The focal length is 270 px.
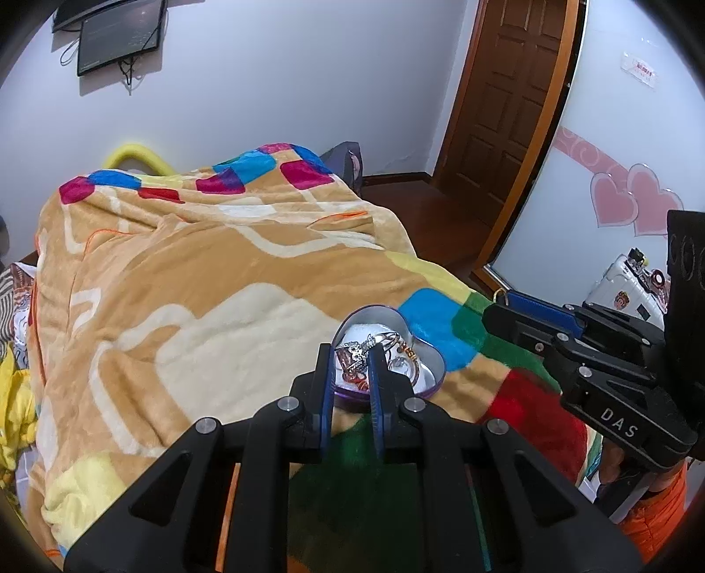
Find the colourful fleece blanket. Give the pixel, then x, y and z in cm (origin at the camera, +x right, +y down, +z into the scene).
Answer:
(198, 287), at (-16.2, 0.3, 25.2)

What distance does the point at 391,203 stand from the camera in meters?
1.736

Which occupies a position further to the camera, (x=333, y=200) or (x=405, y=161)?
(x=405, y=161)

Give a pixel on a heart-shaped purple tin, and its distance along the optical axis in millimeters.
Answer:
(429,352), 224 millimeters

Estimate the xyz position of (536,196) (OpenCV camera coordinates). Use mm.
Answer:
(768, -365, 898)

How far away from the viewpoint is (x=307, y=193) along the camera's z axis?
1.988ft

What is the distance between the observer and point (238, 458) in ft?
0.213

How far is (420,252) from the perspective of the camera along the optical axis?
139.2 centimetres

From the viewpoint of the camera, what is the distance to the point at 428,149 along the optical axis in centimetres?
193.3

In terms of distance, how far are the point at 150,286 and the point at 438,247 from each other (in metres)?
1.418

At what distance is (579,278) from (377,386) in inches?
46.63

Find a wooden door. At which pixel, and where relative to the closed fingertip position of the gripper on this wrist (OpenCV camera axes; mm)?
[506, 110], offset (1000, -1162, 1152)

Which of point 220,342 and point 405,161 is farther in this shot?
point 405,161

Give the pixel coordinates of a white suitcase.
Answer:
(625, 287)

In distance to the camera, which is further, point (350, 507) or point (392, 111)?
point (392, 111)

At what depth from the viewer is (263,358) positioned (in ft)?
0.756

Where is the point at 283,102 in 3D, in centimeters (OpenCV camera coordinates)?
(-35.2, -91.6, 111.6)

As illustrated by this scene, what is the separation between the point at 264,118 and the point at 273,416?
1430 millimetres

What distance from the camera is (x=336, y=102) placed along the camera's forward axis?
127.0 cm

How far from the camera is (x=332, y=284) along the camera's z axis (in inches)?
12.19

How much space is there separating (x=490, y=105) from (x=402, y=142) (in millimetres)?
713
